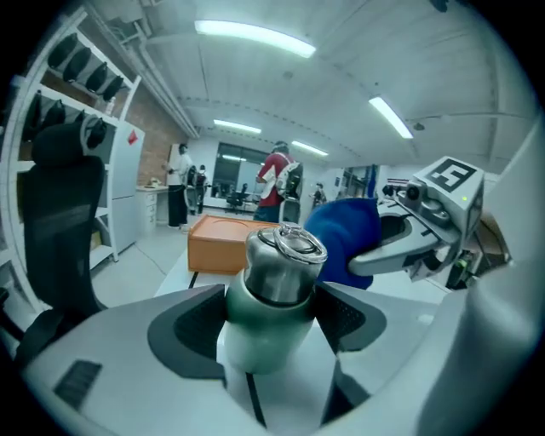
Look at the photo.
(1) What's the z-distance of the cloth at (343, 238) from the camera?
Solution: Approx. 4.6 inches
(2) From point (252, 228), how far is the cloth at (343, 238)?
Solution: Approx. 9.0 inches
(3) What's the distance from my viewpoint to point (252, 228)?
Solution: Approx. 12.3 inches
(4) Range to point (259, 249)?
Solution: Approx. 2.5 inches
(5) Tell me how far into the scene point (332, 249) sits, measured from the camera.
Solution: Approx. 4.7 inches
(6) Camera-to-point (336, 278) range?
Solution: Approx. 4.7 inches
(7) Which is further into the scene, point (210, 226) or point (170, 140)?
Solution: Point (170, 140)
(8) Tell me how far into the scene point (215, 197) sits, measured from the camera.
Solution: Approx. 179.5 inches
